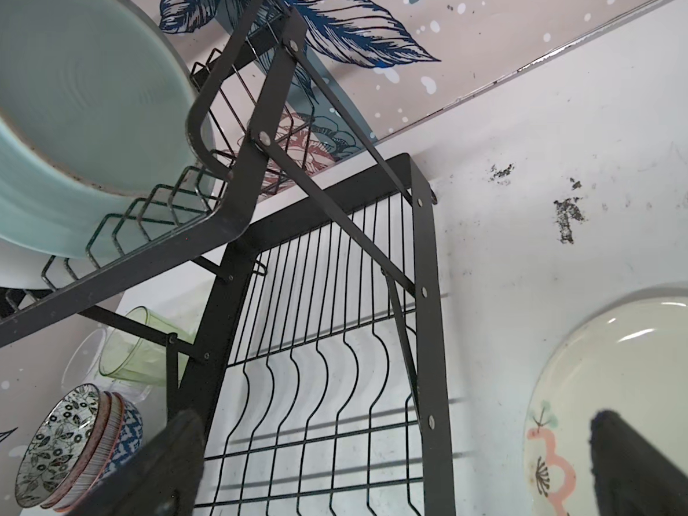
From the wrist cam's point of view, where is the top bowl at pixel column 18, row 84 relative to the gripper's aim, horizontally and vertically, in metres? Just the number. Use signs: + is right and down.
(-0.215, -0.046)
Check whether the black dish rack at pixel column 350, row 310 lies right of the TCP. (yes/no)
no
What's the horizontal offset of the white plate at pixel column 674, row 361 from the tool tip in this view, in metres? Just the number. Count right as positive.
0.183
